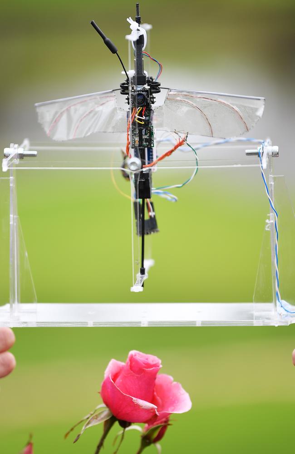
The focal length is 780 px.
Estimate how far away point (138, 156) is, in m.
0.503
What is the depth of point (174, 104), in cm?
51.4
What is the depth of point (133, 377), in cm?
44.5
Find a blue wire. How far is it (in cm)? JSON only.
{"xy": [277, 234], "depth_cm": 50.8}
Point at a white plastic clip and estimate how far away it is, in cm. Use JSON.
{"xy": [136, 33], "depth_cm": 48.8}
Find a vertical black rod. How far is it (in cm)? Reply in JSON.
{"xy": [143, 236], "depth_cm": 51.6}
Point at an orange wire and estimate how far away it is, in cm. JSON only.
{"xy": [128, 130], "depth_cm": 50.6}
